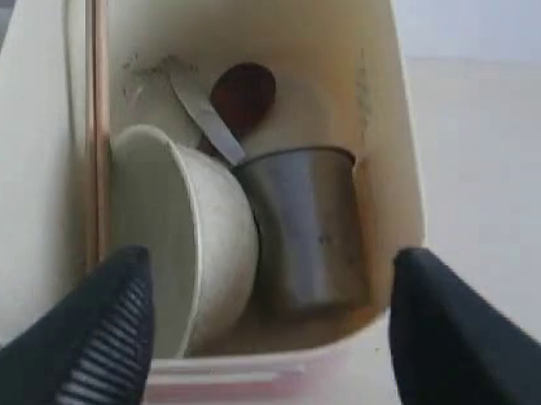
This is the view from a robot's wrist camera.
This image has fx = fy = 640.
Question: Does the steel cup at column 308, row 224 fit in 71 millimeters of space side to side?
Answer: Yes

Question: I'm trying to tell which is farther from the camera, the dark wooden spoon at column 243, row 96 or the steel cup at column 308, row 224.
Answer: The dark wooden spoon

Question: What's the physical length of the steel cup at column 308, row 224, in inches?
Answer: Roughly 3.3 inches

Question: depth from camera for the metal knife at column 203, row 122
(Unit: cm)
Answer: Roughly 42.2 centimeters

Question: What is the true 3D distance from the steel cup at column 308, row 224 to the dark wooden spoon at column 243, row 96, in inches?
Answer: Roughly 4.7 inches

